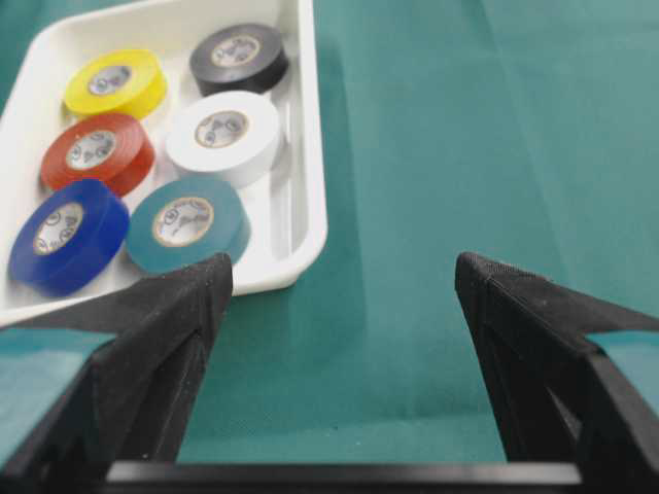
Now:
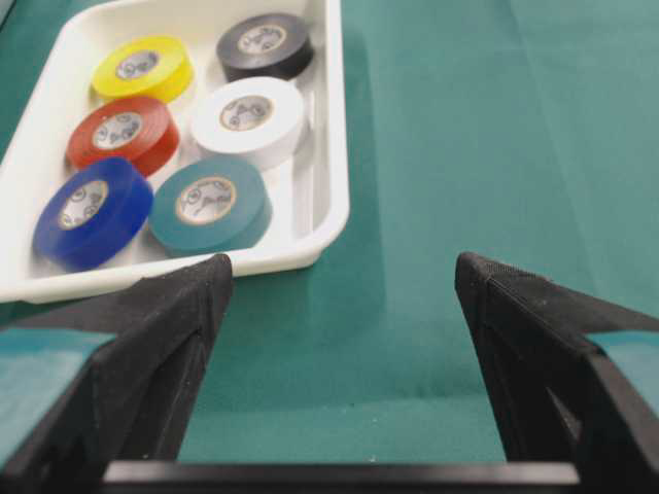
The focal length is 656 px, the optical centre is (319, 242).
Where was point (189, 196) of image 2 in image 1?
[166, 216]
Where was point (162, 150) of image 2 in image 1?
[137, 169]
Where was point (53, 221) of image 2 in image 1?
[28, 247]
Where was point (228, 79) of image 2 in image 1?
[202, 94]
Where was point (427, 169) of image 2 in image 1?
[405, 182]
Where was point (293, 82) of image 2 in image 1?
[268, 96]
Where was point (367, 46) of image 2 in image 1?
[341, 56]
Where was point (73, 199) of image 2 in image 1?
[48, 222]
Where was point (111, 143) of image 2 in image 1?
[85, 162]
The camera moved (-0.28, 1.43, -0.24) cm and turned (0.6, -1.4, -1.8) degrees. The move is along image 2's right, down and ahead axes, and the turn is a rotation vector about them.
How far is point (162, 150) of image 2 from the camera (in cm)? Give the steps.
In image 1: (137, 169)
Lens distortion: small
Without the rotation = (137, 169) rotated by (-0.6, 1.4, 1.8) degrees = (157, 171)
Shift in y = 171 - 150 = 21 px
Pixels from centre = 171 - 242 = -71 px
Depth = (focal length · move down - pixels from centre · move ahead) / shift = (656 · 1.43 - (-71) · (-0.24)) / 21 = (938.08 - 17.04) / 21 = 921.04 / 21 = 43.9 cm
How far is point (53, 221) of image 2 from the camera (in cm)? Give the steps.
In image 1: (28, 247)
Lens distortion: small
Without the rotation = (28, 247) rotated by (-0.6, 1.4, 1.8) degrees = (47, 245)
Shift in y = 245 - 221 = 24 px
Pixels from centre = 245 - 242 = 3 px
Depth = (focal length · move down - pixels from centre · move ahead) / shift = (656 · 1.43 - 3 · (-0.24)) / 24 = (938.08 - (-0.72)) / 24 = 938.8 / 24 = 39.1 cm
